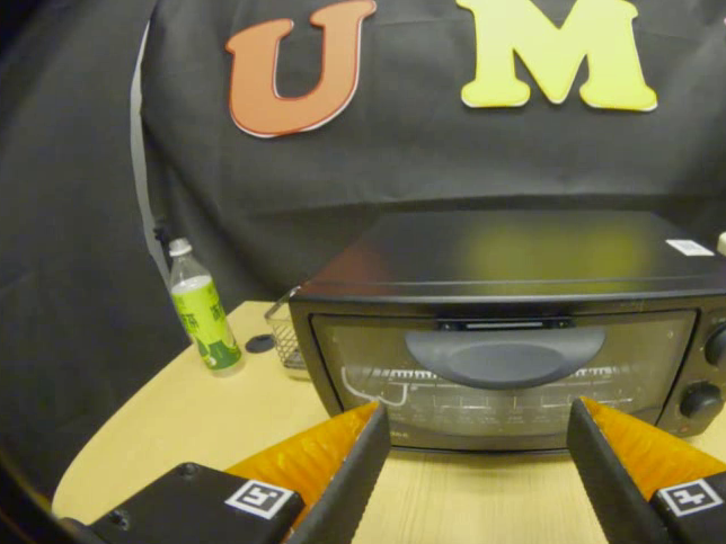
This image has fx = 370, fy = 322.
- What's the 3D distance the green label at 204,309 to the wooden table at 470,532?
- about 0.399 m
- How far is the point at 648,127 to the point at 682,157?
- about 0.085 m
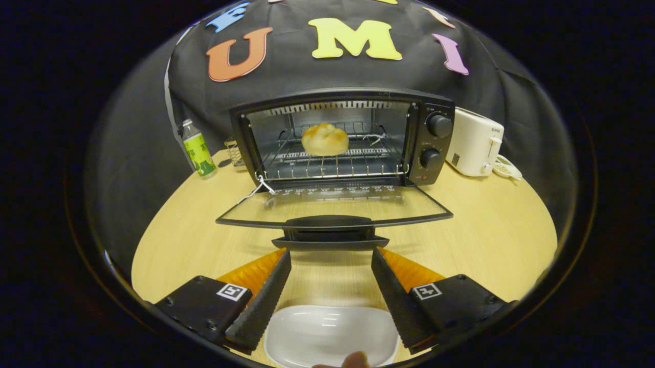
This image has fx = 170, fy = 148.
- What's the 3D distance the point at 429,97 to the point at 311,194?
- about 0.272 m
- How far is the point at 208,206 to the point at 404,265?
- about 0.386 m
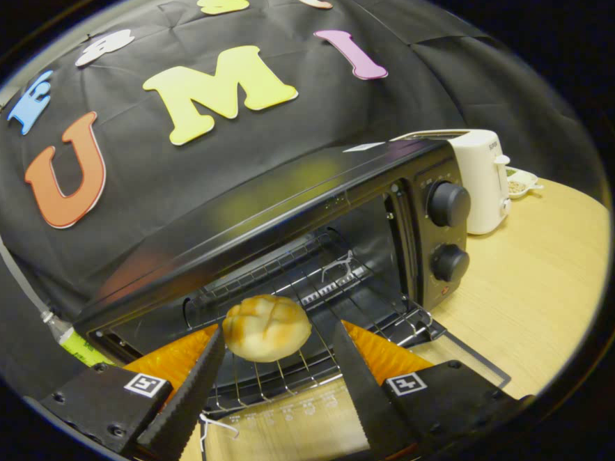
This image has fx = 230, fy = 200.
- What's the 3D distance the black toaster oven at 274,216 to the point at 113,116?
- about 0.623 m
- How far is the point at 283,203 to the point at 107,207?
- about 0.504 m
